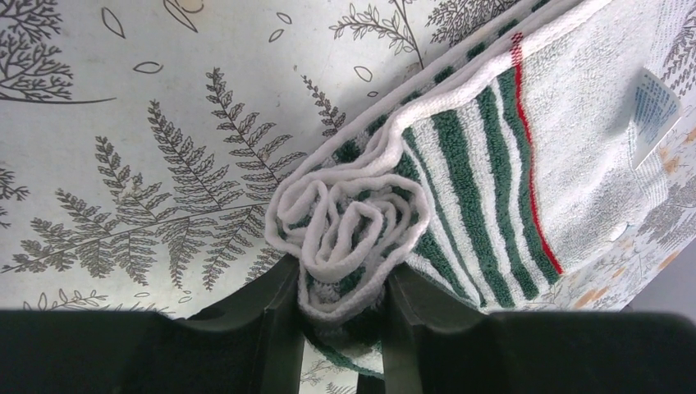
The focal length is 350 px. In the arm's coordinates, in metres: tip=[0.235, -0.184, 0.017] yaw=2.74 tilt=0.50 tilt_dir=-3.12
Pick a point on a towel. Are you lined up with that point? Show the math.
Towel: pixel (484, 188)
Spot straight below the gripper: (327, 223)
Error right in the picture ≈ 0.067 m
Error up in the picture ≈ 0.013 m
Picture right, in the arm's axes = (cos(yaw), sin(yaw)) = (cos(2.74), sin(2.74)) = (-0.920, 0.391)
Picture up, in the arm's axes = (-sin(yaw), cos(yaw)) = (-0.391, -0.920)
Move = error right × picture right + error up × picture up = 0.067 × (-0.920, 0.391) + 0.013 × (-0.391, -0.920) = (-0.067, 0.014) m
New position = tip + move = (0.235, -0.184) + (-0.067, 0.014) = (0.168, -0.170) m
Length of the move = √((-0.067)² + 0.014²) = 0.068 m
Lined up (within 0.02 m)? 0.068 ≥ 0.02, so no
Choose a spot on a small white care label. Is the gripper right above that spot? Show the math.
Small white care label: pixel (658, 106)
Spot straight below the gripper: (327, 223)
Error right in the picture ≈ 0.161 m
Error up in the picture ≈ 0.039 m
Picture right, in the arm's axes = (cos(yaw), sin(yaw)) = (cos(2.74), sin(2.74)) = (-0.920, 0.391)
Picture up, in the arm's axes = (-sin(yaw), cos(yaw)) = (-0.391, -0.920)
Move = error right × picture right + error up × picture up = 0.161 × (-0.920, 0.391) + 0.039 × (-0.391, -0.920) = (-0.163, 0.027) m
New position = tip + move = (0.235, -0.184) + (-0.163, 0.027) = (0.072, -0.157) m
Length of the move = √((-0.163)² + 0.027²) = 0.165 m
Lined up (within 0.02 m)? 0.165 ≥ 0.02, so no
